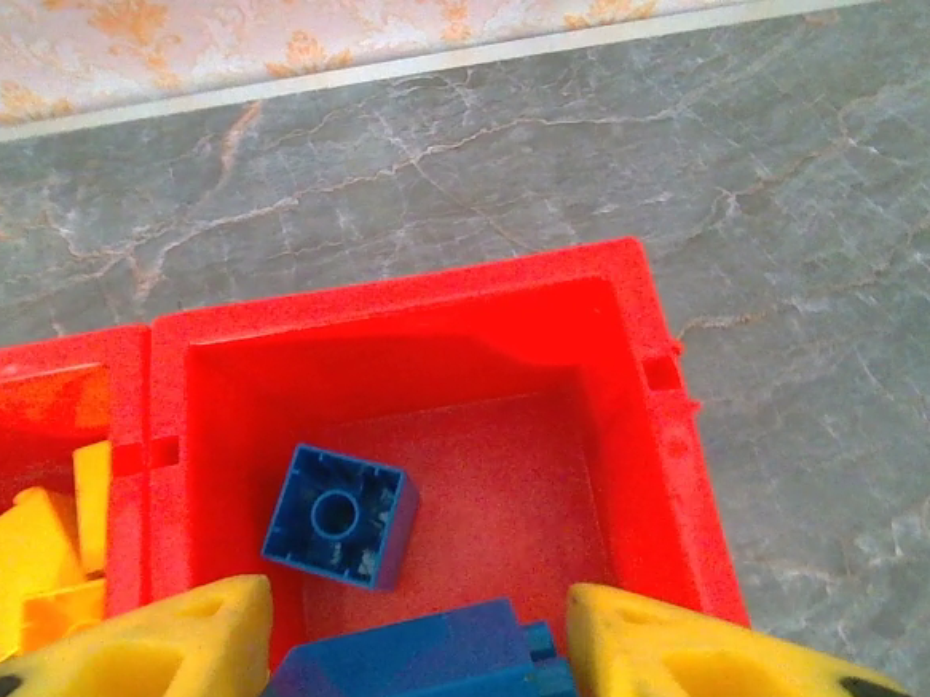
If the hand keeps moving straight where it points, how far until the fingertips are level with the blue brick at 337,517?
2.8 inches
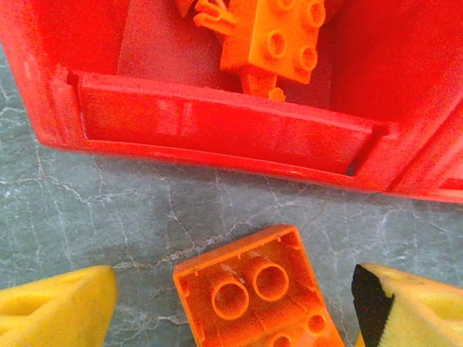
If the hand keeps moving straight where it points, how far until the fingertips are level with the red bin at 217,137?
0.7 inches
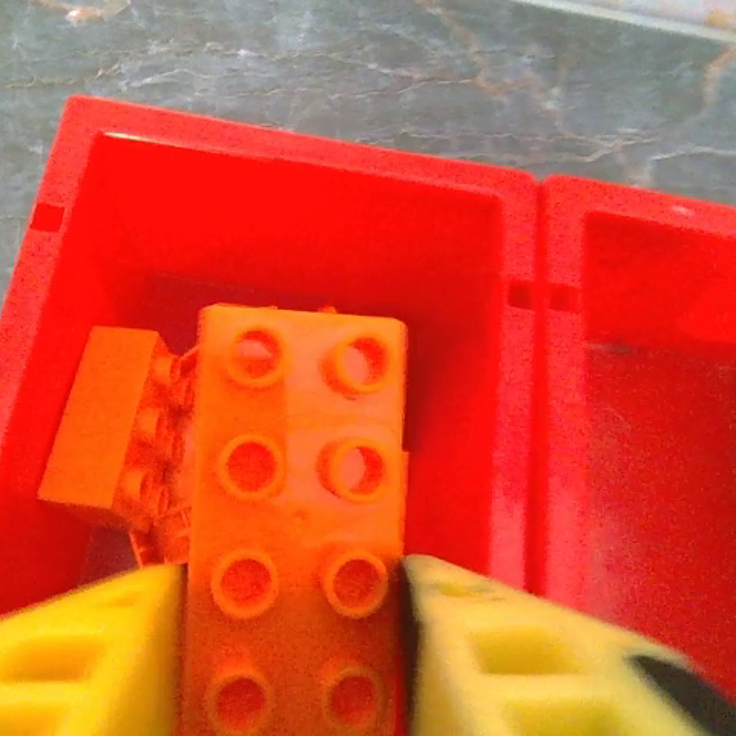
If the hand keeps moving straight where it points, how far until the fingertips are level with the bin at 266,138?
3.5 inches
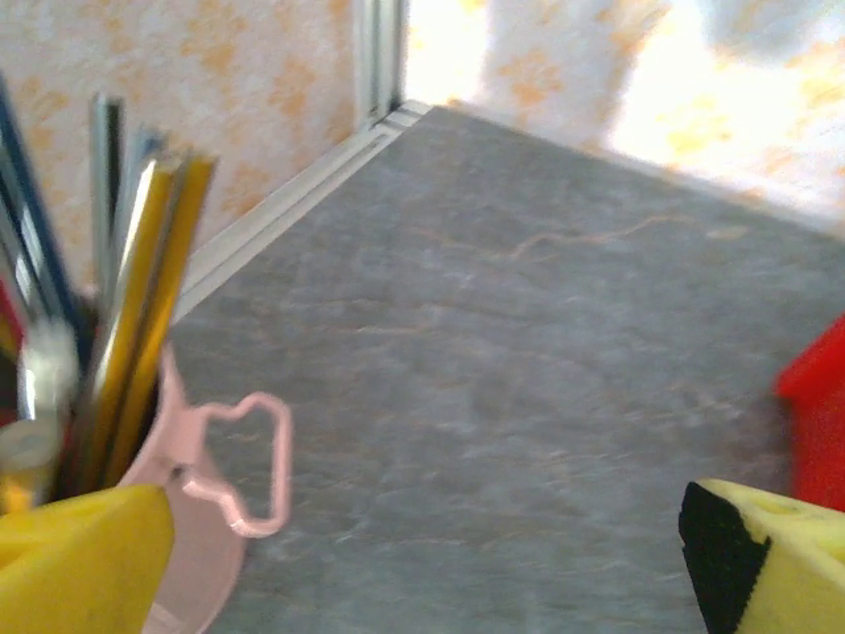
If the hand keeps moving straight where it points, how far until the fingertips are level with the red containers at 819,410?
5.7 inches
